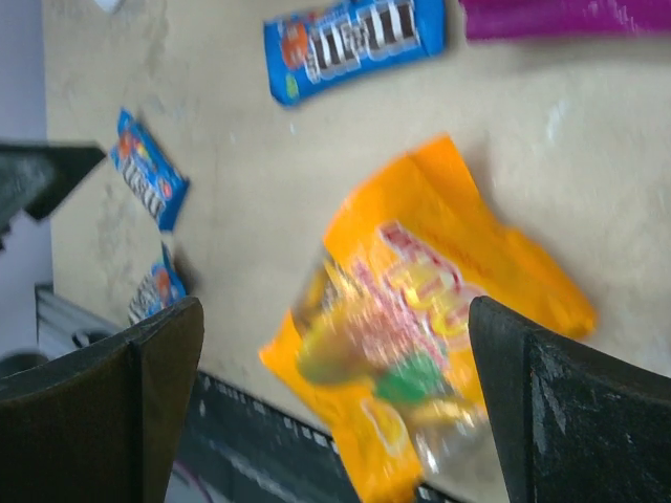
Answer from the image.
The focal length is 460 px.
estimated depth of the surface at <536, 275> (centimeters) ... 21
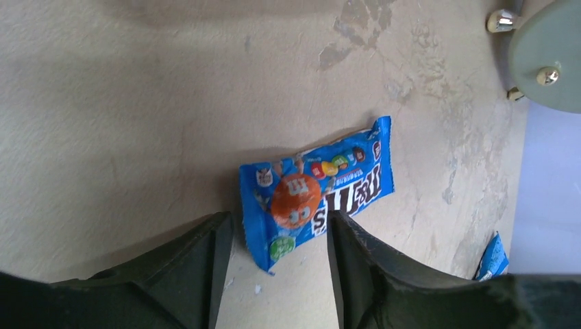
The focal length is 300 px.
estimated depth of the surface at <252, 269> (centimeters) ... 17
